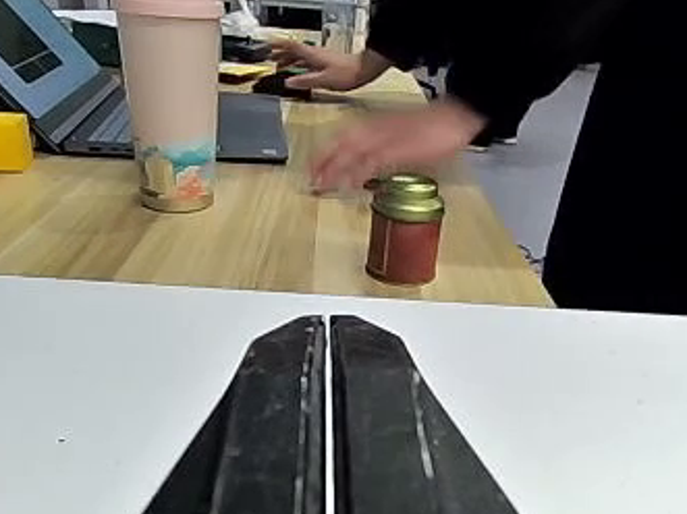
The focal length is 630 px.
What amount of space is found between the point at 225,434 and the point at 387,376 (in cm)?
2.0

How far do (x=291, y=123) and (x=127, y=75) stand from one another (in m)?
0.428

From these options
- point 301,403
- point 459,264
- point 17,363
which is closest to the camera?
point 301,403

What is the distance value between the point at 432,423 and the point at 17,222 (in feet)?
1.715

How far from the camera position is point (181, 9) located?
1.601ft

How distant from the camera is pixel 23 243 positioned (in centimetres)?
47.9

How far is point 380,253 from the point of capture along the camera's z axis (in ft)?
1.524

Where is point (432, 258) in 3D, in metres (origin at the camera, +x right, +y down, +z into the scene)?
(0.066, 0.001, 0.468)

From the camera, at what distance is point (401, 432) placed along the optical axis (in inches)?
2.57

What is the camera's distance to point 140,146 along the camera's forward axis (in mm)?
527

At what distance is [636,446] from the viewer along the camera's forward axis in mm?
313

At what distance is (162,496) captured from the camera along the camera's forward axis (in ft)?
0.192

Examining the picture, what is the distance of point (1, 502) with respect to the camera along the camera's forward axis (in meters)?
0.239

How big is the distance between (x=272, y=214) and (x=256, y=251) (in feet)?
0.285

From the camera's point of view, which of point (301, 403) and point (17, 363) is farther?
point (17, 363)

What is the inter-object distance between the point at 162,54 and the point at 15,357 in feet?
0.874

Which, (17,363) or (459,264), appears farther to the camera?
(459,264)

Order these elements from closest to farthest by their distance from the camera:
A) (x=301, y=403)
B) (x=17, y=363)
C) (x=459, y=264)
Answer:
(x=301, y=403) < (x=17, y=363) < (x=459, y=264)

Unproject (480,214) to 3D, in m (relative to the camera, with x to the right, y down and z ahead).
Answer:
(0.136, -0.041, 0.638)

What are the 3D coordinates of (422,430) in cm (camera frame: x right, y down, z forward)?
(0.8, 1.8, 6.5)

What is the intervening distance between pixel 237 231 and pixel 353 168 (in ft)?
0.472

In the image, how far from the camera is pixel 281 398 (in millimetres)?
70
